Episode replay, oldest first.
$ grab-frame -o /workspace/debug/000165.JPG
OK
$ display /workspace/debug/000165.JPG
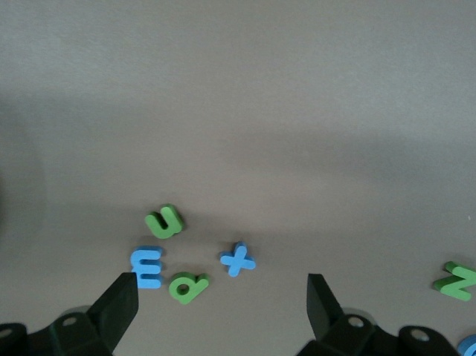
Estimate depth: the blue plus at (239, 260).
238 mm.
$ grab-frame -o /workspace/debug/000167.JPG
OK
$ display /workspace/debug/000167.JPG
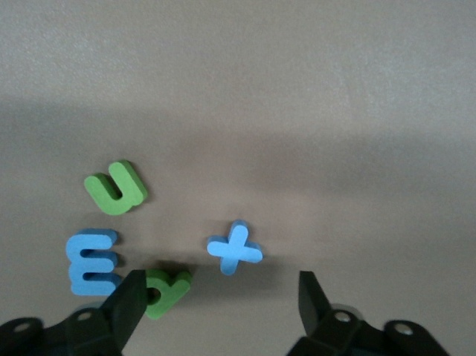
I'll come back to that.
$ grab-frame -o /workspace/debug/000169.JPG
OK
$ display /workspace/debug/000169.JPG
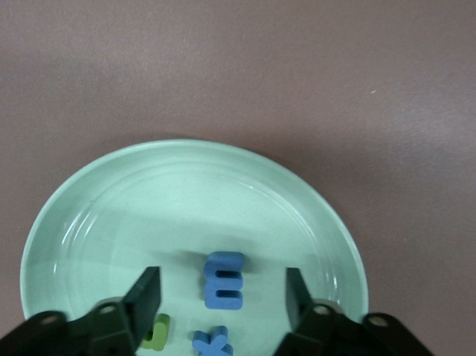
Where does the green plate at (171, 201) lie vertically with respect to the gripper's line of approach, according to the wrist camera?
Up by 49 mm.
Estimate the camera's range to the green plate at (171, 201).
175 mm.
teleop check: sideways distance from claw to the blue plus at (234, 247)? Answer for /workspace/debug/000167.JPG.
Right by 7 mm.
